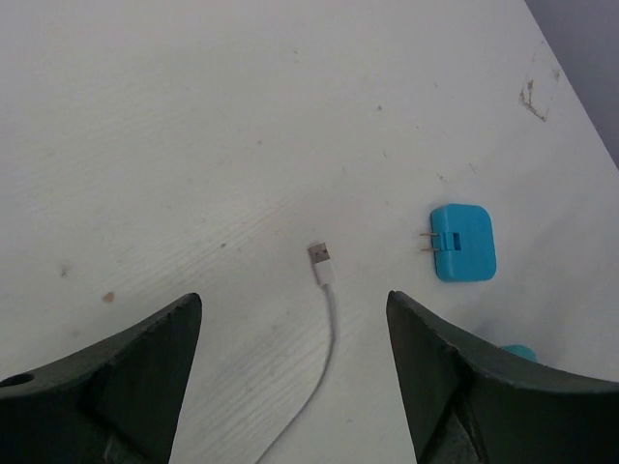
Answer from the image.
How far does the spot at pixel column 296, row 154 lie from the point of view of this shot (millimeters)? Around 271 millimeters.
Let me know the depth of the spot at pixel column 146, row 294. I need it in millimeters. Around 215 millimeters.
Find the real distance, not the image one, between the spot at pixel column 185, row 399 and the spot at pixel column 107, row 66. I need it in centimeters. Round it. Around 20 centimeters.
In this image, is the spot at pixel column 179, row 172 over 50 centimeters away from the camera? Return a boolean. False
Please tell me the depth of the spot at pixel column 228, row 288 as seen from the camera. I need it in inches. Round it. Around 9 inches.
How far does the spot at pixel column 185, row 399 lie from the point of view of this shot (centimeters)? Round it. Around 21 centimeters.
